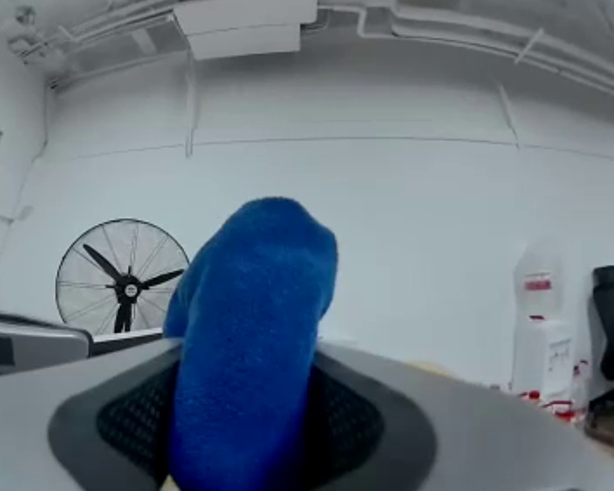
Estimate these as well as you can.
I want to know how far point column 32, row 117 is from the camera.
About 1.48m.
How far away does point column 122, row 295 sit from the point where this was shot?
About 1.22m.
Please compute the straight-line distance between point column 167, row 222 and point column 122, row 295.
About 0.63m.
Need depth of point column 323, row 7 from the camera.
About 1.37m.
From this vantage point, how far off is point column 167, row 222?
About 1.65m.
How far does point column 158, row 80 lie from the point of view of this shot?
About 1.83m.
